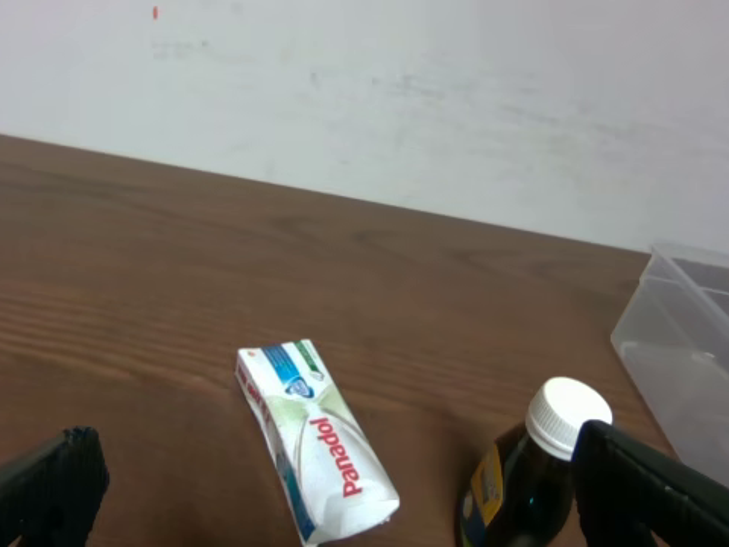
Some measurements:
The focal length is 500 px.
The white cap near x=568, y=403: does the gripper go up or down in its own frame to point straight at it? down
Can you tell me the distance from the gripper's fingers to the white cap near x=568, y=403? 153 millimeters
